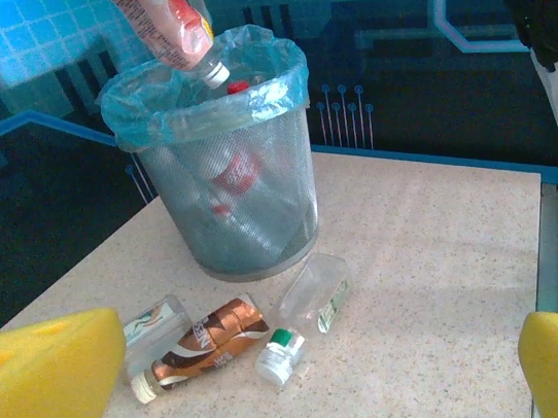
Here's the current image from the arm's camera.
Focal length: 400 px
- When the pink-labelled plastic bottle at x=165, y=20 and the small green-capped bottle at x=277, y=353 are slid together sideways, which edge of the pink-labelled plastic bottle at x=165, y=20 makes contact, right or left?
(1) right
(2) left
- 1
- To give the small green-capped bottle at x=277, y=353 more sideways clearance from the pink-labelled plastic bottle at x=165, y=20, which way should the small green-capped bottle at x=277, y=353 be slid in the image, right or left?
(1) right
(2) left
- 1
